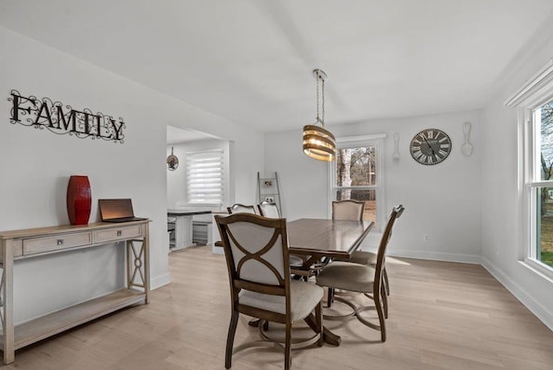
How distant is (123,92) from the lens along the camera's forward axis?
307 cm

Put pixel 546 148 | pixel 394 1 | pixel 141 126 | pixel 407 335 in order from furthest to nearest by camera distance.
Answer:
pixel 141 126 → pixel 546 148 → pixel 407 335 → pixel 394 1

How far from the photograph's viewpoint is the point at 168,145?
687 cm

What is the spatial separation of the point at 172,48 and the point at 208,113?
6.41ft

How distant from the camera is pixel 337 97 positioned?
3.76 metres

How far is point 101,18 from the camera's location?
6.65ft

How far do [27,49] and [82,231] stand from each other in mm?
1530

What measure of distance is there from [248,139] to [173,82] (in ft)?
7.91

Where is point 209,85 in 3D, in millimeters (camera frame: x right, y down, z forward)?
(-789, -1160, 3303)

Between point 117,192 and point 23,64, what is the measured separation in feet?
4.31

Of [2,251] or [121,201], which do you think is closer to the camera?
[2,251]

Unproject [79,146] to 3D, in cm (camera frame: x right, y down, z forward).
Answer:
(-187, -36, 267)

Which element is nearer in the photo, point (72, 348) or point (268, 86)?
point (72, 348)

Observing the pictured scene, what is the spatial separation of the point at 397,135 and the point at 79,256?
15.7 feet

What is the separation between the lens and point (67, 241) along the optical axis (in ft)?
7.34

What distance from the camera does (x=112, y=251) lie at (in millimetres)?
2988

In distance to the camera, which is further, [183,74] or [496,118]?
[496,118]

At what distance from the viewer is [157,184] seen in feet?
11.3

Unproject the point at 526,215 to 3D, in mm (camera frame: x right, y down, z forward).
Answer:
(2538, 314, 2864)

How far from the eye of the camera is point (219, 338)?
218 centimetres

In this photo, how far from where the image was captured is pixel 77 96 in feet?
8.68

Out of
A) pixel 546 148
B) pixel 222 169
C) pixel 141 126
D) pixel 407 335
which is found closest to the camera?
pixel 407 335

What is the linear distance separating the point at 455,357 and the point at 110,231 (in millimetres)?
2927
